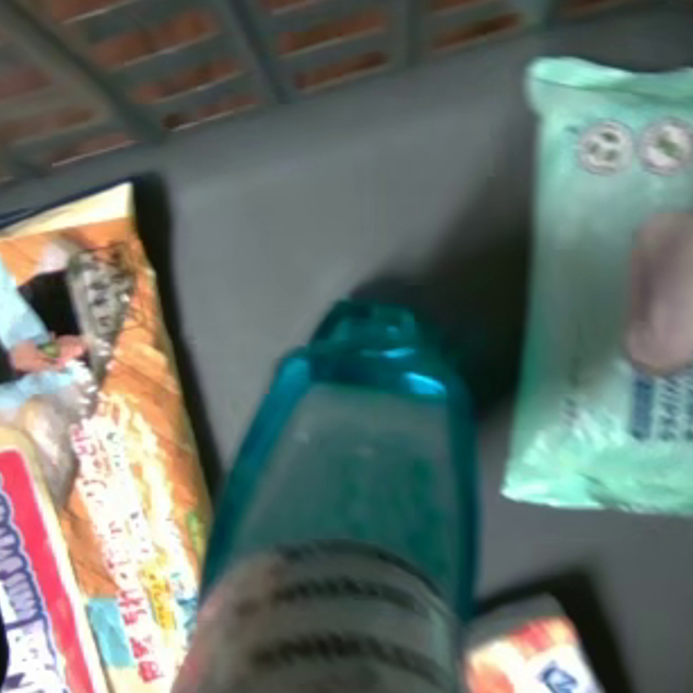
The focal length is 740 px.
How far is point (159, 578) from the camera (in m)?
0.219
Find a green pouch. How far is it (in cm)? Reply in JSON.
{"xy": [676, 207], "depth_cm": 18.8}
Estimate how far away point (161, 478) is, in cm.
21.8
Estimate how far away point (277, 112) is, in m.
0.208
